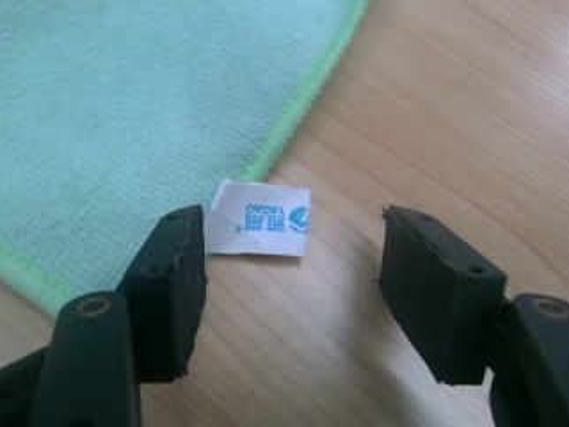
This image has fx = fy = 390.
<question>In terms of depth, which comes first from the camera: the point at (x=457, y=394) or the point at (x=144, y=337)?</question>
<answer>The point at (x=144, y=337), by the look of it.</answer>
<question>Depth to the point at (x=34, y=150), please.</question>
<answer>Estimated at 10.4 cm.</answer>
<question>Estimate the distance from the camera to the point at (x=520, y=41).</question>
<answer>Estimated at 15.4 cm.</answer>
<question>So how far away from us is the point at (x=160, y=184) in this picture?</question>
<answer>Somewhere near 11.4 cm.</answer>
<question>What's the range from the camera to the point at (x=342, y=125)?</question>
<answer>Somewhere near 13.2 cm.</answer>
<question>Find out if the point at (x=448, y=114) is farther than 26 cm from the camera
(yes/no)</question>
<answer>No</answer>
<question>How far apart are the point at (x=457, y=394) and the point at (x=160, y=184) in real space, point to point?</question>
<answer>About 10.0 cm, straight-line.</answer>
